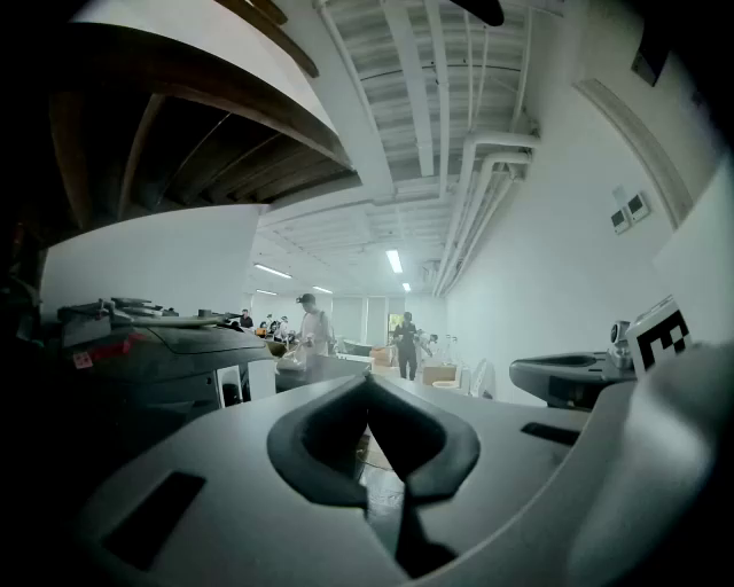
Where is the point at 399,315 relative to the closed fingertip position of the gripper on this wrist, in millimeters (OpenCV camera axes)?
(1124, 755, 5556)

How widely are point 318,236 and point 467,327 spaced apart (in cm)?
335.5

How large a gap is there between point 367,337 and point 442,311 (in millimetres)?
2609

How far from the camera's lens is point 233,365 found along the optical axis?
14.52 inches

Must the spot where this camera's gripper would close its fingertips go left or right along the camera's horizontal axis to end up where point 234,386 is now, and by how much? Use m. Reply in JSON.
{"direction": "left", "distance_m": 0.352}

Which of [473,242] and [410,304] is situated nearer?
[473,242]

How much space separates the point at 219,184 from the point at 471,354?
13.380 feet

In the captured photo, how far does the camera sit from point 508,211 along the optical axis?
146.0cm

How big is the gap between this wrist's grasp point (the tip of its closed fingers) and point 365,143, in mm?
1515

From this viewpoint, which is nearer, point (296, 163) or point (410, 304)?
point (296, 163)

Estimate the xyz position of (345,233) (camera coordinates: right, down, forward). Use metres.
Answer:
(-0.348, -1.030, 2.972)

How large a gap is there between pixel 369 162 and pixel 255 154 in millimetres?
878

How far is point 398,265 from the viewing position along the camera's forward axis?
11.334 ft

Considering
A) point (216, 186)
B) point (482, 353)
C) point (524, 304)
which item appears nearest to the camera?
point (216, 186)

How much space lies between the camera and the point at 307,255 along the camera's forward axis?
3.889 meters

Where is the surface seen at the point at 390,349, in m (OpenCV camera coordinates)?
(0.877, 2.026, 5.900)

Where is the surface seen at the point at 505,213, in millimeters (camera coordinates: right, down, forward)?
(1564, -873, 1547)

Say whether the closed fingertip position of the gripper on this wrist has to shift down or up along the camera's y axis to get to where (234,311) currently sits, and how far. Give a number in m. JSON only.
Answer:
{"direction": "down", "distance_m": 0.172}

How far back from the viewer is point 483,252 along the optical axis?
91.19 inches

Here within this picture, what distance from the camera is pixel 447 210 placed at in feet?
7.097

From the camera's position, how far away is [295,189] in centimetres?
179.4

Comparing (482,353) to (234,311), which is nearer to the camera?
(234,311)

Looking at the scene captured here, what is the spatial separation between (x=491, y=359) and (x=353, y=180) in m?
2.709

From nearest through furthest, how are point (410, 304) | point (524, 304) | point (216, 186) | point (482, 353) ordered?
point (216, 186)
point (524, 304)
point (482, 353)
point (410, 304)

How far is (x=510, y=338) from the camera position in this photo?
1.499 meters

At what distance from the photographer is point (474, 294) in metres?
2.794

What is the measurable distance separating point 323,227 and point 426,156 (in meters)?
2.050
